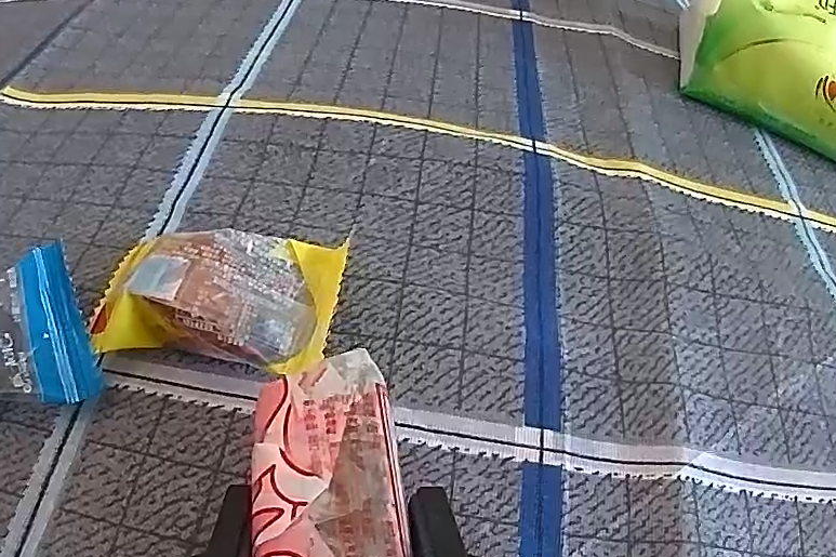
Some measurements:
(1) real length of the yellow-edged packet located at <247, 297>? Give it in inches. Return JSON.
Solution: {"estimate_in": 2.0}
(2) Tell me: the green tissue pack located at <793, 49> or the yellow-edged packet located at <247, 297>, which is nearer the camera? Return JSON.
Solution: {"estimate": "yellow-edged packet"}
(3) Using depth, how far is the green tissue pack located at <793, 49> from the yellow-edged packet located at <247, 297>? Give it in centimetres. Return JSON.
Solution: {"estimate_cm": 22.5}
